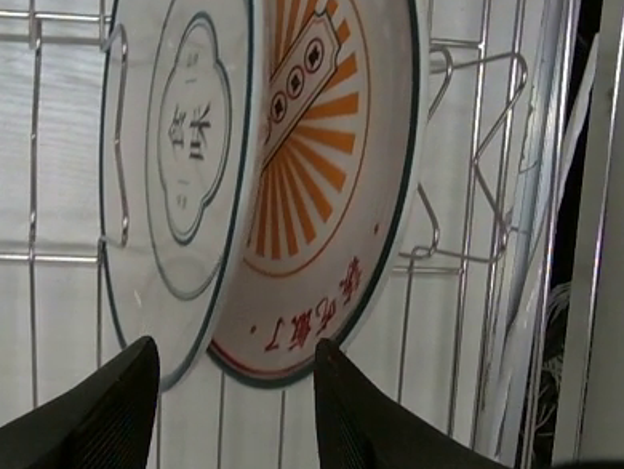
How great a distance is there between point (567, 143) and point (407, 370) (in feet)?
0.504

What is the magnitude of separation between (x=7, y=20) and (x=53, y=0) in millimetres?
24

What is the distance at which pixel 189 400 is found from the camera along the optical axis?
0.326 metres

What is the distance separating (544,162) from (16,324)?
0.294 metres

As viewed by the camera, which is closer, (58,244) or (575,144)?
(58,244)

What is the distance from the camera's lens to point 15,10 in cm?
29.9

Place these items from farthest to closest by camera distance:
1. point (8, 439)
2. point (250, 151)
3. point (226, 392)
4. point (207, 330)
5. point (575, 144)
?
1. point (575, 144)
2. point (226, 392)
3. point (207, 330)
4. point (250, 151)
5. point (8, 439)

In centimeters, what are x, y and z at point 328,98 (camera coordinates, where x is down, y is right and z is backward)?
(-4.3, 0.5, -20.5)

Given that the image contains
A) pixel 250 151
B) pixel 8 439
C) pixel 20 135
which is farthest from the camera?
pixel 20 135

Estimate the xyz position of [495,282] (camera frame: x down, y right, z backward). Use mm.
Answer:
(27, 100, -351)

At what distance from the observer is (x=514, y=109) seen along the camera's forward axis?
13.61 inches

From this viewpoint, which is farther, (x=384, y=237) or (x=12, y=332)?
(x=12, y=332)

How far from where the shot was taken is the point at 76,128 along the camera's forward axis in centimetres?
30.7

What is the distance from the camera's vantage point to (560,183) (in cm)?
35.9

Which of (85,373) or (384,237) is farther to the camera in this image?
(85,373)

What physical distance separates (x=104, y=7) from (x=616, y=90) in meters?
0.284

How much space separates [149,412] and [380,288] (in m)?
0.067

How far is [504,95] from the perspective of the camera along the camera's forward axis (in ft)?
1.128

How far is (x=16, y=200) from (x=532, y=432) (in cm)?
31.0

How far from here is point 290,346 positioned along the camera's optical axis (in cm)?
21.0

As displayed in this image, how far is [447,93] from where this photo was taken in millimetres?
338

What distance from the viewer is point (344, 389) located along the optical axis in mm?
107

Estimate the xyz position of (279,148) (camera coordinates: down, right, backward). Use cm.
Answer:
(-3.1, -1.2, -23.0)
